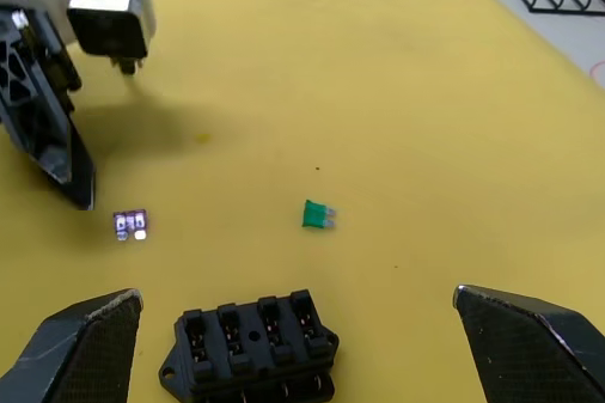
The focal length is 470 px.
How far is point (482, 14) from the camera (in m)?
0.450
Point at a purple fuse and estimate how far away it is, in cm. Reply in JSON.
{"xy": [129, 223], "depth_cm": 25.9}
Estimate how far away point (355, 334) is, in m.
0.226
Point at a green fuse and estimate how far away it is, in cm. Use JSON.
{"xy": [318, 217], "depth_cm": 26.9}
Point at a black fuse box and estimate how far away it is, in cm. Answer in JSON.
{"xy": [243, 362], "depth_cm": 18.7}
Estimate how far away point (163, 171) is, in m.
0.286
